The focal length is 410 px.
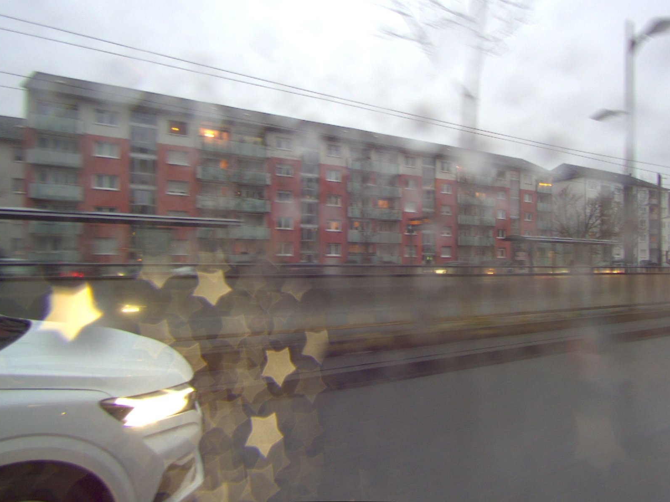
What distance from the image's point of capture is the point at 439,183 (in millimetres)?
52458

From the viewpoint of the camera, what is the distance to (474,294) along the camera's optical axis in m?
6.84

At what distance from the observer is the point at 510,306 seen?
24.3ft

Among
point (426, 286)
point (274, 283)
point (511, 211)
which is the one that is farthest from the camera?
point (511, 211)

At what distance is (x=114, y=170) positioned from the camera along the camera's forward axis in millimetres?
35624

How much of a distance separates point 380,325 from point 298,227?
37351 millimetres

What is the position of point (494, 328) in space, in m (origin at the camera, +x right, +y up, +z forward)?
(2.70, -1.25, 6.88)

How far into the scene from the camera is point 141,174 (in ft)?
131

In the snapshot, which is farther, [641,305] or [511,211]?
[511,211]

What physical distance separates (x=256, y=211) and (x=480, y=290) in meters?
37.1

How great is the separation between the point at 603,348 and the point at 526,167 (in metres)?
60.1

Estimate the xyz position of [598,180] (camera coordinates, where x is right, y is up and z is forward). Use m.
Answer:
(44.96, 11.46, 69.10)

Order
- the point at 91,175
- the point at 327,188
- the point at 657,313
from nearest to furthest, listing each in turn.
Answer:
the point at 657,313 < the point at 91,175 < the point at 327,188

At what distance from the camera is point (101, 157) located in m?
35.3

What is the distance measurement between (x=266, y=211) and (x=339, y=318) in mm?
36783

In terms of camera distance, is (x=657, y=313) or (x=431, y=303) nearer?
(x=431, y=303)

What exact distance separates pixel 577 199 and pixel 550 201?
188 inches

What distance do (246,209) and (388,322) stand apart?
37.3 meters

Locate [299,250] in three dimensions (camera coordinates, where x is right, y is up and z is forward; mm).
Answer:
(-3673, 61, 43541)

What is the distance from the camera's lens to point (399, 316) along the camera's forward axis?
622 centimetres

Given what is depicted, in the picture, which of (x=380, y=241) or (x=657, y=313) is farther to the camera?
(x=380, y=241)

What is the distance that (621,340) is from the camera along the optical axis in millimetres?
7096

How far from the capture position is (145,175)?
40.1 meters
